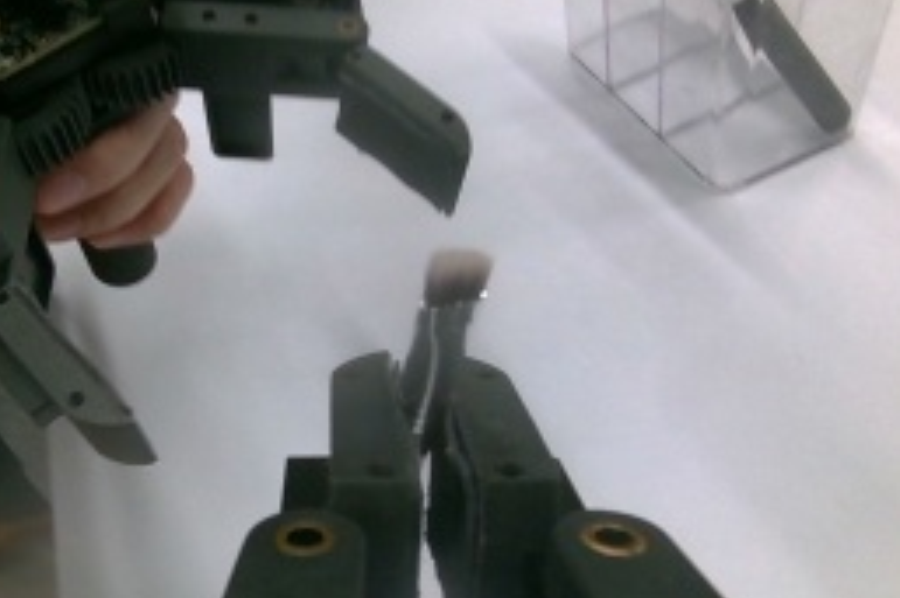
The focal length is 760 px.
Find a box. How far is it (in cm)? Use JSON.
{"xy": [730, 40], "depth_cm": 24.6}
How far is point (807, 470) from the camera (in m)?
0.226
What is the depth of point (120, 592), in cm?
27.6
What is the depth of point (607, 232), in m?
0.301
